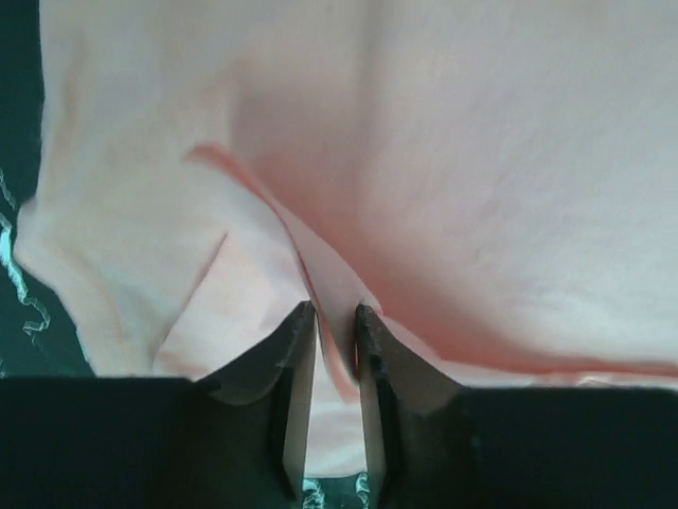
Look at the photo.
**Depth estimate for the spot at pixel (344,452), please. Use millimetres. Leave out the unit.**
291

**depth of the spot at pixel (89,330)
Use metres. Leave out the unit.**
0.247

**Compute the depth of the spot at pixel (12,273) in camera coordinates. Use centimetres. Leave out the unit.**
22.6

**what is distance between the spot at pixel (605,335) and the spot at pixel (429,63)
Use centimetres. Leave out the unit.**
17.4

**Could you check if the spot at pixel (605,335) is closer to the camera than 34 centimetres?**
Yes

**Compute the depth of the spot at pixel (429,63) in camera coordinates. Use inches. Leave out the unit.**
6.1

